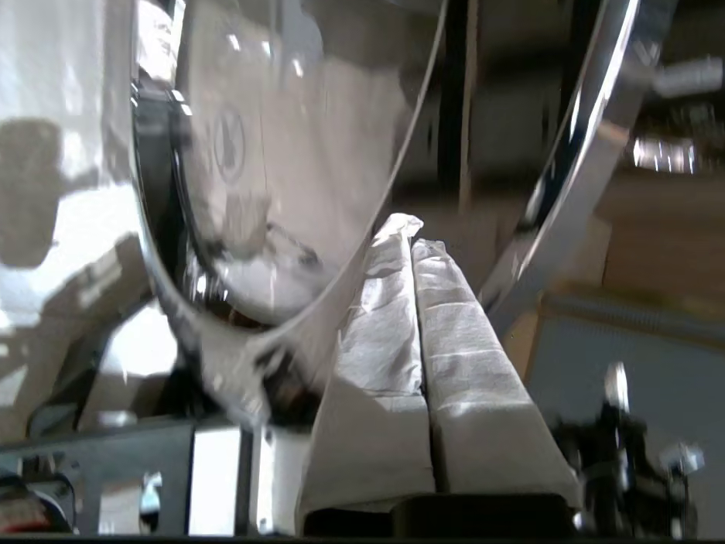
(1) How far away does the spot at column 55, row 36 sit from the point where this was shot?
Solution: Roughly 81.5 cm.
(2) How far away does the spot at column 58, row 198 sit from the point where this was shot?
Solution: Roughly 83.9 cm.
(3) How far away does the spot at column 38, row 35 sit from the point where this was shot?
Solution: Roughly 80.1 cm.
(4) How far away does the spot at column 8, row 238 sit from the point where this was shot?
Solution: Roughly 80.8 cm.
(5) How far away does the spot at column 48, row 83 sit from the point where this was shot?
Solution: Roughly 81.5 cm.
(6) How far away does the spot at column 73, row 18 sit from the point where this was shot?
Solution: Roughly 82.6 cm.
